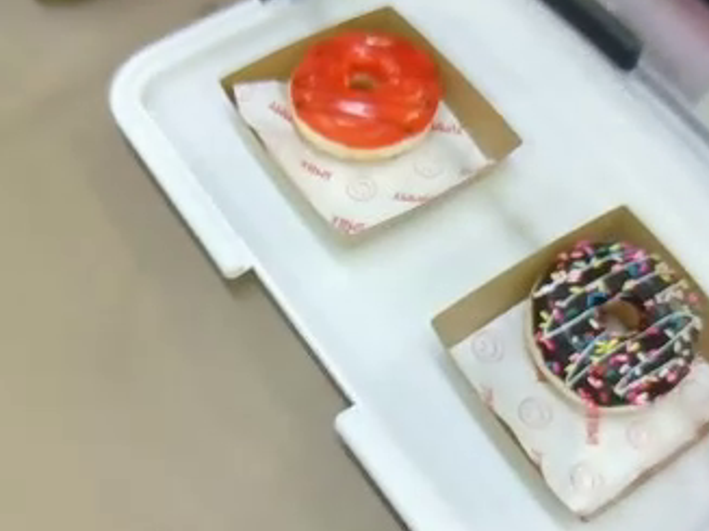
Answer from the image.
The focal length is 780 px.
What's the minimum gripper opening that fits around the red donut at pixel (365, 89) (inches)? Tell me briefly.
The red donut at pixel (365, 89): about 3.6 inches.
